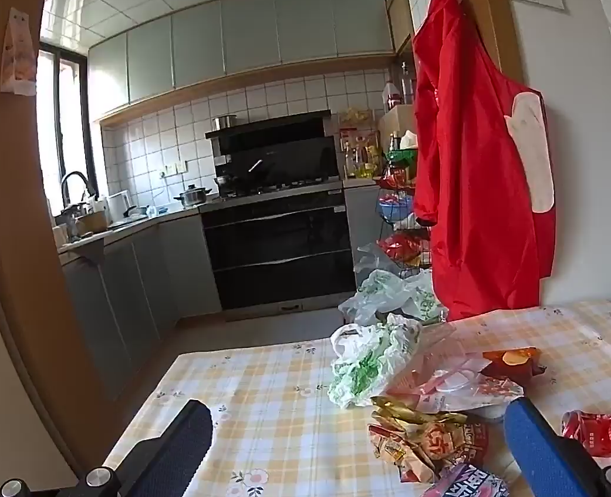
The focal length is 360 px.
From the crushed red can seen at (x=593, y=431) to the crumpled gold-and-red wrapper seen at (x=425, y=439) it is 0.259 metres.
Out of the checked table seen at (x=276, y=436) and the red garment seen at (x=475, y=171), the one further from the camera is the red garment.
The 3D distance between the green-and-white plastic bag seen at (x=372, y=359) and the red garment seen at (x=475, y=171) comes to 0.489 metres.
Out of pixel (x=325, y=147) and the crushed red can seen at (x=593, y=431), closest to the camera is the crushed red can seen at (x=593, y=431).
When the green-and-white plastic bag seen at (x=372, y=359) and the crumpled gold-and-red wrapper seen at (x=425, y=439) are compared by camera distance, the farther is the green-and-white plastic bag.
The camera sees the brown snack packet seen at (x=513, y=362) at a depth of 0.505 metres.
